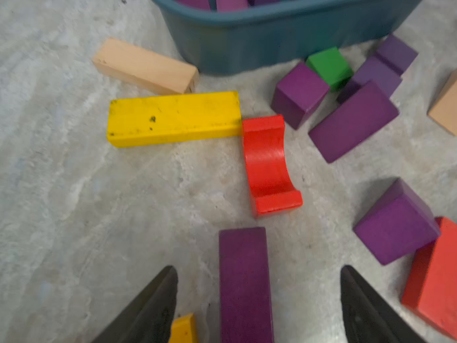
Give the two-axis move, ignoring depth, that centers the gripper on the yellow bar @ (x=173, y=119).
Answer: 2.3 inches left / 1.3 inches up
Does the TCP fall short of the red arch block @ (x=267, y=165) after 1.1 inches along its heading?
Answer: Yes
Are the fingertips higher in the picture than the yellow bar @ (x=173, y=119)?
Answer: No
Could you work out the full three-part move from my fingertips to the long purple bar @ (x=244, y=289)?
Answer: 0.3 inches left / 1.3 inches down / 0.6 inches forward
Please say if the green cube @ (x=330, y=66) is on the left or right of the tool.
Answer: Right
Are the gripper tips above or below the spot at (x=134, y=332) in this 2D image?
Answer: Above
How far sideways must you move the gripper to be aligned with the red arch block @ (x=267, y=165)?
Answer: 0.2 inches right
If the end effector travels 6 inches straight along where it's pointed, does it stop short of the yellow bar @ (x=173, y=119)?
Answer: No
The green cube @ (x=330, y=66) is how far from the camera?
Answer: 7.2 inches
